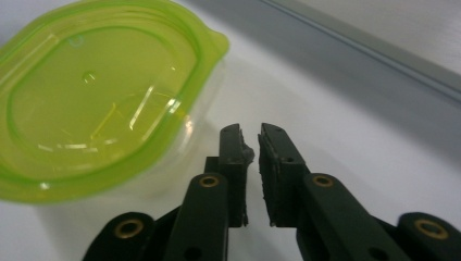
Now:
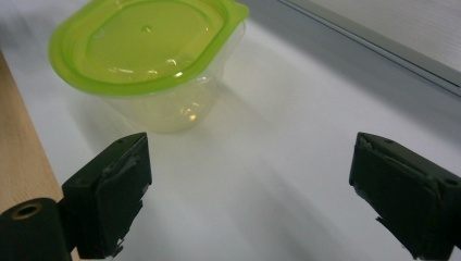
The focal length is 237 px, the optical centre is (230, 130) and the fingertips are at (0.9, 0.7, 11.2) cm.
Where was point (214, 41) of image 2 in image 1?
[185, 88]
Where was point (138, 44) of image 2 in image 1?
[83, 98]
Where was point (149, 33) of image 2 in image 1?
[94, 81]
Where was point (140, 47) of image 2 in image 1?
[86, 103]
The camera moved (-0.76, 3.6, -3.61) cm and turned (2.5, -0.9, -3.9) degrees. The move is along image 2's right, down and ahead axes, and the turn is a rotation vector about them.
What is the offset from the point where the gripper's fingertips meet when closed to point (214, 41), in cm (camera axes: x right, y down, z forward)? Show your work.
In image 1: (185, 88)
Lens distortion: small
Without the rotation = (185, 88) rotated by (-2.5, 0.9, 3.9) degrees = (192, 96)
Shift in y = 96 − 41 = 55 px
Pixels from centre = 96 − 130 = -34 px
Depth = (focal length × move down − pixels from centre × move ahead) / shift = (237 × 3.6 − (-34) × (-3.61)) / 55 = (853.2 − 122.74) / 55 = 730.46 / 55 = 13.3 cm
Right of the camera = (x − centre x) × depth / focal length = (214 − 230) × 13.3 / 237 = -0.9 cm
Down from the camera = (y − centre y) × depth / focal length = (41 − 130) × 13.3 / 237 = -5.0 cm
Offset = (right, down, depth) − fingertips = (-0.9, -5.0, 13.3) − (0.9, 0.7, 11.2) = (-1.8, -5.7, 2.1) cm
Between the fingers? no
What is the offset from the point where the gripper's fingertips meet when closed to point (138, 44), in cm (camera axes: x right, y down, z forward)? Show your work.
In image 1: (83, 98)
Lens distortion: small
Without the rotation = (83, 98) rotated by (-2.5, 0.9, 3.9) degrees = (91, 99)
Shift in y = 99 − 44 = 55 px
Pixels from centre = 99 − 130 = -31 px
Depth = (focal length × move down − pixels from centre × move ahead) / shift = (237 × 3.6 − (-31) × (-3.61)) / 55 = (853.2 − 111.91) / 55 = 741.29 / 55 = 13.5 cm
Right of the camera = (x − centre x) × depth / focal length = (138 − 230) × 13.5 / 237 = -5.2 cm
Down from the camera = (y − centre y) × depth / focal length = (44 − 130) × 13.5 / 237 = -4.9 cm
Offset = (right, down, depth) − fingertips = (-5.2, -4.9, 13.5) − (0.9, 0.7, 11.2) = (-6.1, -5.6, 2.3) cm
Between the fingers? no
